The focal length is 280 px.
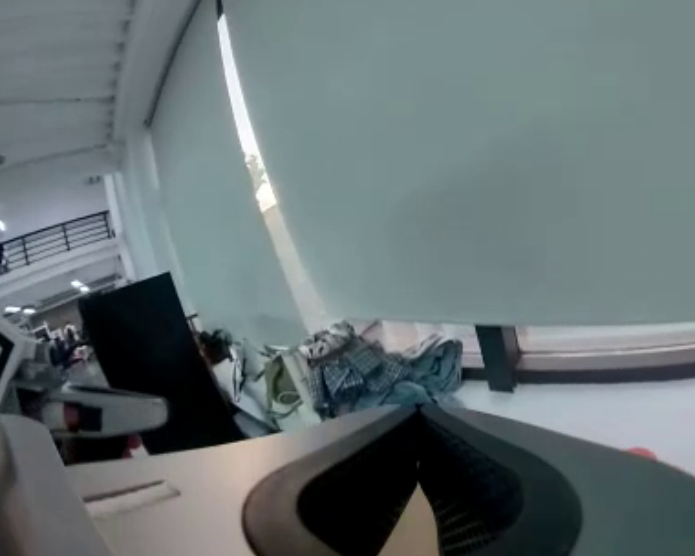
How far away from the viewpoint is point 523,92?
39.4 cm

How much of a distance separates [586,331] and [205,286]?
7.465 feet

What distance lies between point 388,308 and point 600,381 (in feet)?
2.157

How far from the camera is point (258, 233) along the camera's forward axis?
1273mm

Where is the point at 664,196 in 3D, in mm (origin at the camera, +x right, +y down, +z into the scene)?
(524, -141, 260)

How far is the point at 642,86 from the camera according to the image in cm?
23.0

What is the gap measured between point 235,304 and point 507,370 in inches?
61.93

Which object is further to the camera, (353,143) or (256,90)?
(256,90)

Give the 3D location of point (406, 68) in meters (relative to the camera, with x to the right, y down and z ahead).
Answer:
(0.118, -0.507, 0.558)

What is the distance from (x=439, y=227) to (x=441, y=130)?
23.2 centimetres

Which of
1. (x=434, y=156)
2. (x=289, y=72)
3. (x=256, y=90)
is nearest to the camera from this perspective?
(x=434, y=156)

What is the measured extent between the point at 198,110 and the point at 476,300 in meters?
1.742

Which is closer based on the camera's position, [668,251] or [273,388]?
[668,251]

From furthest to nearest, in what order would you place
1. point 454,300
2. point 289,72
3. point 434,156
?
1. point 289,72
2. point 454,300
3. point 434,156

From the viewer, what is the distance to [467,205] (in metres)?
0.568

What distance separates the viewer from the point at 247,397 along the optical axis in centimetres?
152.1

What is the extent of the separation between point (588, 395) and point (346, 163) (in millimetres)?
939

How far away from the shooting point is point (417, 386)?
712 mm

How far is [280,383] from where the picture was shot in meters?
1.103

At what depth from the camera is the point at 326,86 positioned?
74.9cm

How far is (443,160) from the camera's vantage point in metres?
0.573

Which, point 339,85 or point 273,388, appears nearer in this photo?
point 339,85

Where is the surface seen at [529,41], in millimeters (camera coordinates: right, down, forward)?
(317, -462, 346)
